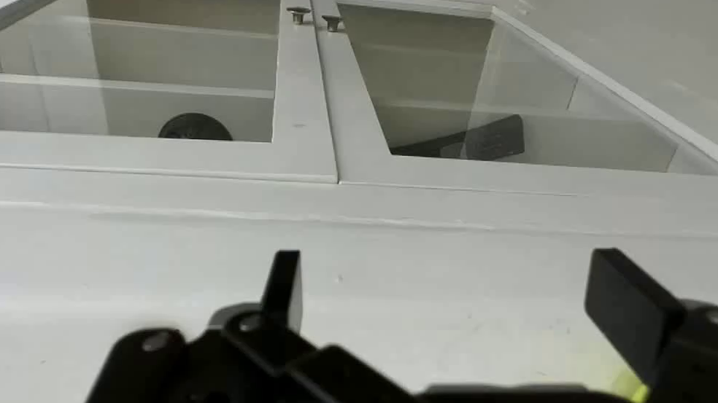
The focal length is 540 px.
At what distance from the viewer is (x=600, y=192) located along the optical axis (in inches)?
17.10

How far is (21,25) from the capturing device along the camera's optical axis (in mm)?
739

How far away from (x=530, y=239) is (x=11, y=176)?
34.7 centimetres

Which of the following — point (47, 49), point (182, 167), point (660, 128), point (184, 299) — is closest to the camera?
point (184, 299)

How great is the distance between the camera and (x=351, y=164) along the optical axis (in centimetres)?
42.5

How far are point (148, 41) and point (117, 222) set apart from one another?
0.55 metres

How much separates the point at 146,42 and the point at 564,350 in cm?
70.7

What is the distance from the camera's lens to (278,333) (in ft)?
0.36

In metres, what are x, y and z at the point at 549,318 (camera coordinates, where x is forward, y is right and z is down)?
(0.312, 0.110, 0.067)

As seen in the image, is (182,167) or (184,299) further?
(182,167)

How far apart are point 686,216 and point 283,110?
347 millimetres

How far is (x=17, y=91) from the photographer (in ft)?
1.86

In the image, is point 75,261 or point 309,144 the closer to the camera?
point 75,261

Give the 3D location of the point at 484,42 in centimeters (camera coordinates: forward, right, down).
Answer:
(116.6, 27.1, -34.5)

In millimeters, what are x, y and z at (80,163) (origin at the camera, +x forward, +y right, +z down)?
(372, -196, -27)

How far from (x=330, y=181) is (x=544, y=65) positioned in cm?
66.9

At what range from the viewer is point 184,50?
784 mm

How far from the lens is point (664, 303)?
0.417ft

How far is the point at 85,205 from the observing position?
1.085 feet

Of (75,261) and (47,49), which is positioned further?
(47,49)

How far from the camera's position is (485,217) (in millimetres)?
379

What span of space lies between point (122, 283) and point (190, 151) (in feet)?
0.51

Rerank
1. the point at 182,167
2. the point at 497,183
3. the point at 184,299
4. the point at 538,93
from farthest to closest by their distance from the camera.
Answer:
the point at 538,93 > the point at 497,183 > the point at 182,167 > the point at 184,299
